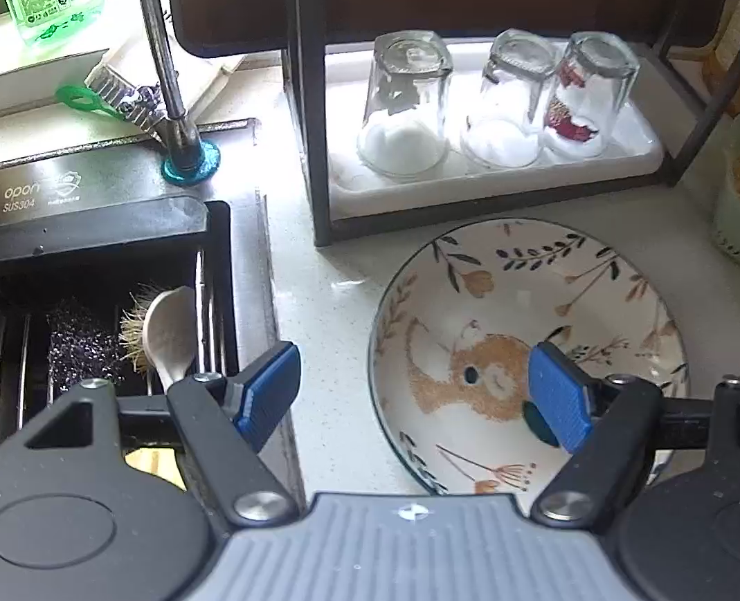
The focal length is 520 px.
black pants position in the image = Can't see any black pants.
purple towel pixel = Not in frame.
black rack pixel = (x=307, y=26)
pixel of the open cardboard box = Open cardboard box not visible.
